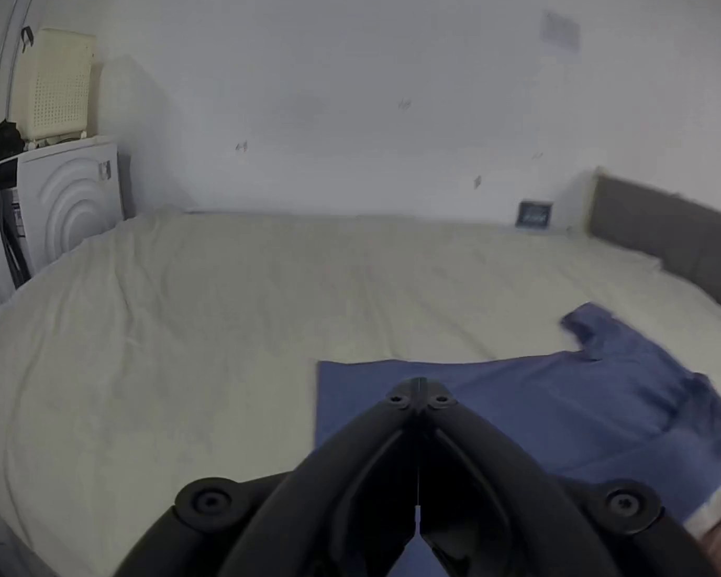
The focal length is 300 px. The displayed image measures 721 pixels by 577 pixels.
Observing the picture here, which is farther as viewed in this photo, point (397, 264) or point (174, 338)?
point (397, 264)

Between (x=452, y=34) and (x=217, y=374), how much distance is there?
1283 mm

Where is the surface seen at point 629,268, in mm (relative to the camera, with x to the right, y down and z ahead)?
(883, -37, 714)

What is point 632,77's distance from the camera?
775 mm

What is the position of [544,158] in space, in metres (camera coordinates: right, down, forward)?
(0.786, -0.558, 1.032)

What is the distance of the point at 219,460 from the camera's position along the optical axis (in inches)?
11.12

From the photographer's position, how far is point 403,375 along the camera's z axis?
0.407m

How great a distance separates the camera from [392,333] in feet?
1.607

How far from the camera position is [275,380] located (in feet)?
1.289

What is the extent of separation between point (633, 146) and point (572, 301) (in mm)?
1218

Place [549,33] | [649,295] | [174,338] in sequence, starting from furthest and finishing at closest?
[549,33]
[649,295]
[174,338]

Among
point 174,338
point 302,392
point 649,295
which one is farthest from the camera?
point 649,295

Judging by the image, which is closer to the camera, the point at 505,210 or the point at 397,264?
the point at 397,264

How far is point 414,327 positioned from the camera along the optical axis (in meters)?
0.505

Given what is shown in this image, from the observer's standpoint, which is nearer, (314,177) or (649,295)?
(649,295)

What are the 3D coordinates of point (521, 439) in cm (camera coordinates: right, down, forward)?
(18.9, 19.6, 30.7)

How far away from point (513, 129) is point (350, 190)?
72.8 cm

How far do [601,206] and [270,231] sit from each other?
1.350m

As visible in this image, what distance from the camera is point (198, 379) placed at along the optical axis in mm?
379

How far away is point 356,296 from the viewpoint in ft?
1.917

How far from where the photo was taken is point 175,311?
503 millimetres

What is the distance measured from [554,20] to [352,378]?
5.033 feet

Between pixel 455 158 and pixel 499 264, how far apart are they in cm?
54.7
